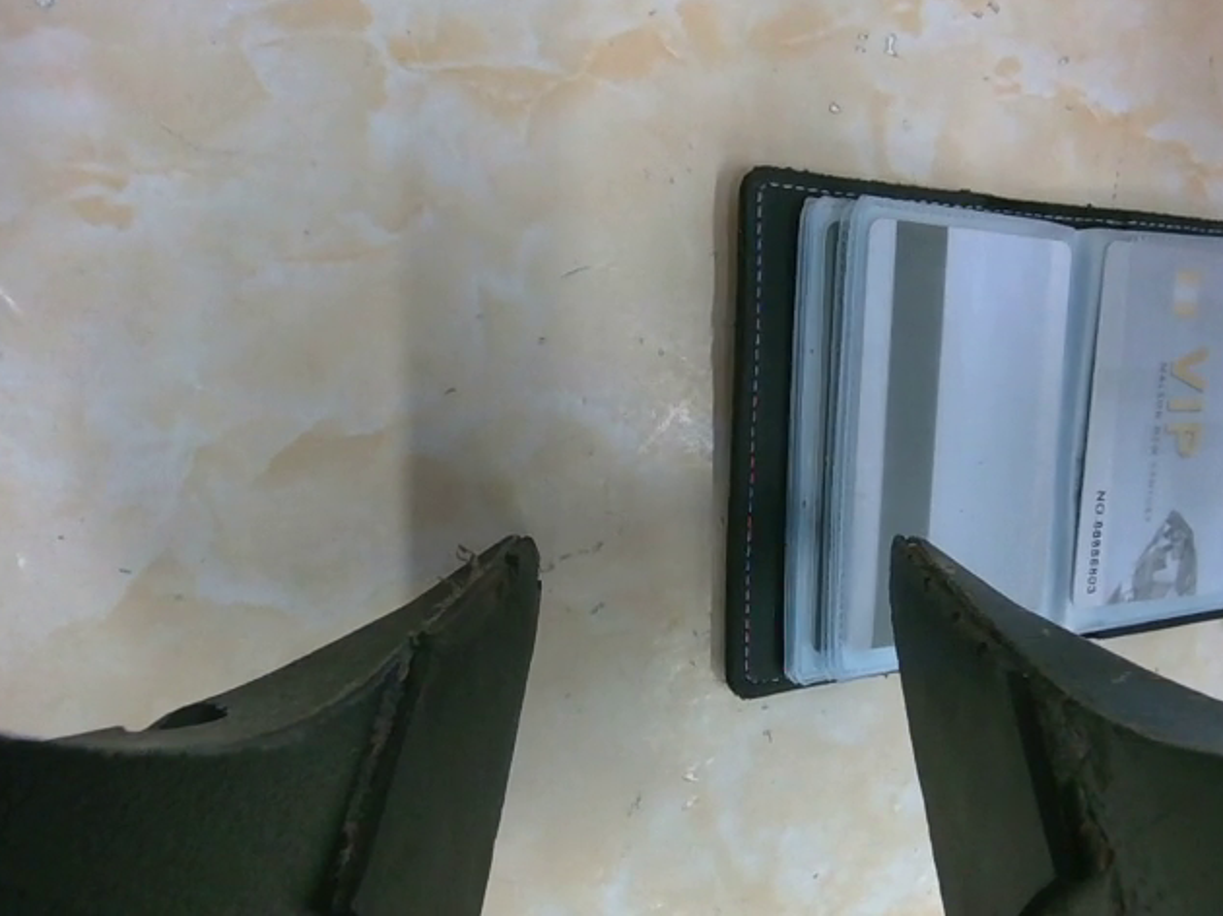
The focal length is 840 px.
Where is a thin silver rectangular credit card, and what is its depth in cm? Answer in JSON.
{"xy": [1185, 284], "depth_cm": 19.8}
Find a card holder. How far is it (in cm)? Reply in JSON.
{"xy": [773, 517], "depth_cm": 16.4}
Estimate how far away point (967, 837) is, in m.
0.104
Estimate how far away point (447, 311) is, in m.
0.143
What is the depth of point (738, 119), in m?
0.160
